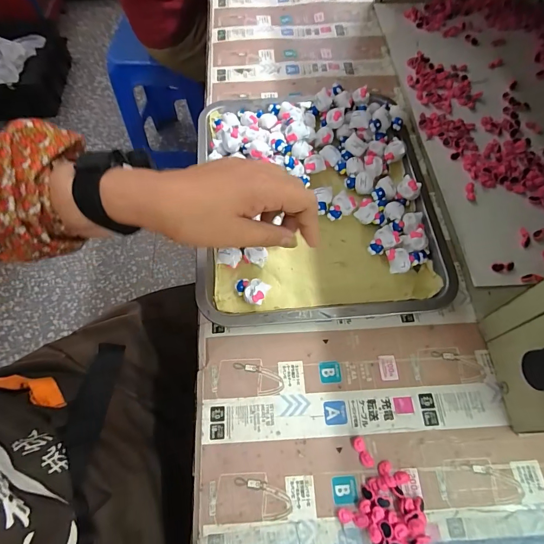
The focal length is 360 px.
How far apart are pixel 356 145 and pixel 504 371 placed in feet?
0.964

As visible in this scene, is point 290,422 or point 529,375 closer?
point 529,375

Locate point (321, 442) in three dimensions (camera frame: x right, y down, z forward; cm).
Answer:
(4.3, 15.0, 31.2)

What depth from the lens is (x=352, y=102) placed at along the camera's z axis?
0.465 m

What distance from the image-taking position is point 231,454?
0.310 m

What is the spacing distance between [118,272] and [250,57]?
890 millimetres

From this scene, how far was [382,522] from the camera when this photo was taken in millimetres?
278

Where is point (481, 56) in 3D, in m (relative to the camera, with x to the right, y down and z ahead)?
(0.314, -0.323, 0.536)

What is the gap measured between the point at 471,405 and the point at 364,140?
322mm

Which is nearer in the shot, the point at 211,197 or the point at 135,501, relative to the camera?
the point at 211,197

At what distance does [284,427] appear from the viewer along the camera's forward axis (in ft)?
1.044

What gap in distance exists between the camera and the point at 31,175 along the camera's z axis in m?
0.261

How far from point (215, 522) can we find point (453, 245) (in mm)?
356

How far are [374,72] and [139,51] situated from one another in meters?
0.769

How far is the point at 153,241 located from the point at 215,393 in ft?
3.363

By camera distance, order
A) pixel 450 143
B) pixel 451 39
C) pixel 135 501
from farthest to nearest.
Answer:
pixel 451 39
pixel 450 143
pixel 135 501

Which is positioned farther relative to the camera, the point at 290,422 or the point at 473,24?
the point at 473,24

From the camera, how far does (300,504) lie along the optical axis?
0.292 m

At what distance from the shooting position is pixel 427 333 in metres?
0.355

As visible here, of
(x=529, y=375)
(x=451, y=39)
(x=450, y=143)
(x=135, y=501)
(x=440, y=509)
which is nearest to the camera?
(x=529, y=375)

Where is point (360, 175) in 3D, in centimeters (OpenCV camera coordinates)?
(10.4, -11.4, 42.1)

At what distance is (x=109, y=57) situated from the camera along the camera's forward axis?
3.283ft

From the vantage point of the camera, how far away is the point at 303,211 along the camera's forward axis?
30.2 cm
